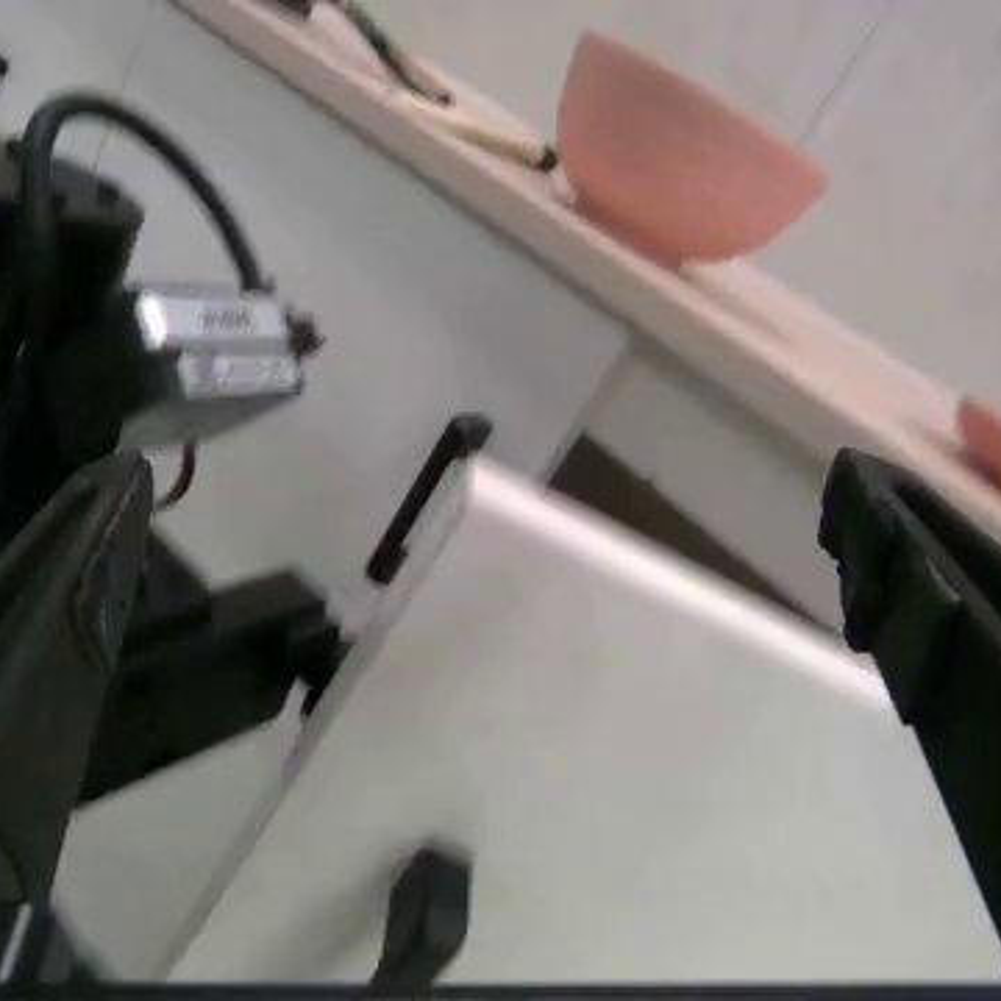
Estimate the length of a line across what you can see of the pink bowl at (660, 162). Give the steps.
Actual span ≈ 12.1 cm
Endpoints: (562, 103), (776, 232)
Apparent span = √((776 - 562)² + (232 - 103)²) = 250 px
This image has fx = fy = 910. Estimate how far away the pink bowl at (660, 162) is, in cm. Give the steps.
Depth = focal length × actual span / apparent span = 910 × 12.1 / 250 = 44.0 cm
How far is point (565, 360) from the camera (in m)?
0.40
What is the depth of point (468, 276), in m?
0.43
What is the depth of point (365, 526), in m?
0.48
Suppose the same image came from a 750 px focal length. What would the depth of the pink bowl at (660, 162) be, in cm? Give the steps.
Depth = focal length × actual span / apparent span = 750 × 12.1 / 250 = 36.3 cm
